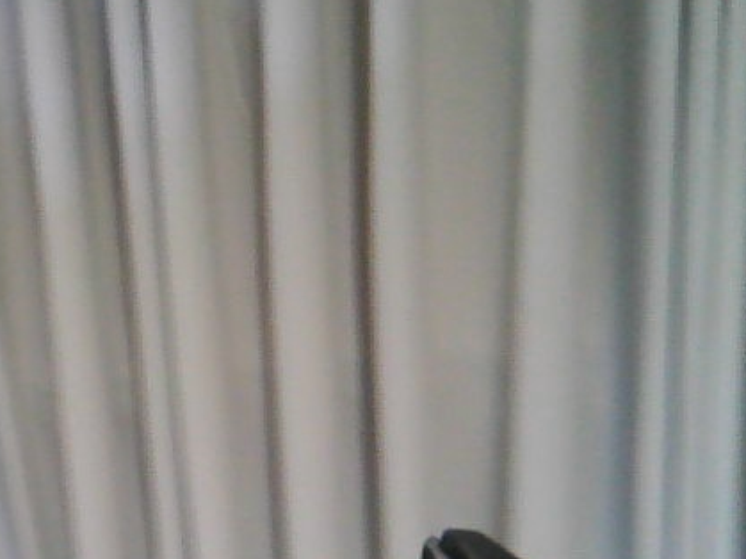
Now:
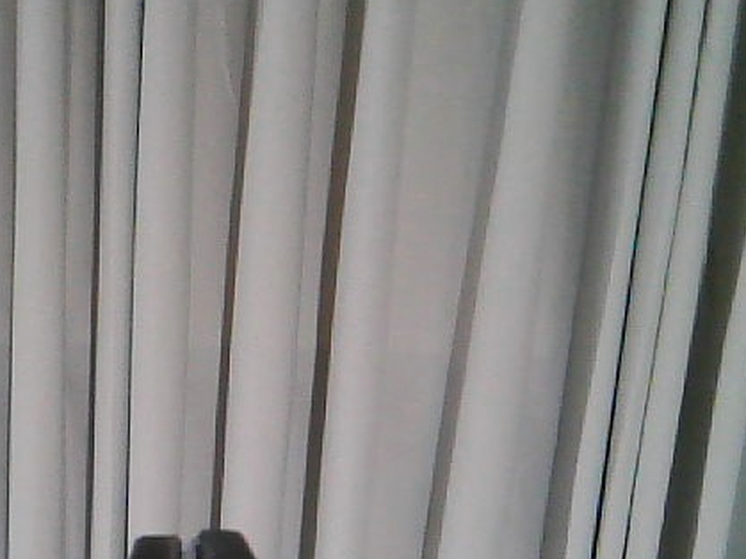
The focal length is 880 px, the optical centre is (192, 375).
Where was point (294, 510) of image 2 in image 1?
[354, 520]
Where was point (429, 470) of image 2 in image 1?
[489, 469]
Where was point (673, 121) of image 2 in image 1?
[708, 94]
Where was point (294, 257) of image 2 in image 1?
[328, 272]
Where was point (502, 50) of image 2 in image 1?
[521, 40]
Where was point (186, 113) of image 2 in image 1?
[205, 142]
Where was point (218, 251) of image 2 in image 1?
[251, 273]
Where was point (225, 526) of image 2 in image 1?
[286, 543]
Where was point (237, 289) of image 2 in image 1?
[274, 309]
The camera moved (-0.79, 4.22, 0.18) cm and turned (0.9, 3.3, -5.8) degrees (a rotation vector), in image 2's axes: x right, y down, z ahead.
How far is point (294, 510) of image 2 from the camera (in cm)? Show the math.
Match in image 1: (354, 520)
Lens distortion: small
Corrected for the turn = (354, 520) rotated by (-0.9, -3.3, 5.8) degrees = (287, 546)
Disparity in y = 546 - 510 = 36 px
Pixels from centre = 546 - 375 = 171 px
Depth = (focal length * move down - pixels from centre * move ahead) / disparity = (880 * 4.22 - 171 * 0.18) / 36 = (3713.6 - 30.78) / 36 = 3682.82 / 36 = 102.3 cm
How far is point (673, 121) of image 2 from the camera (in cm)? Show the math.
Match in image 1: (708, 94)
Lens distortion: too large to triangulate
Estimated depth: about 85.7 cm
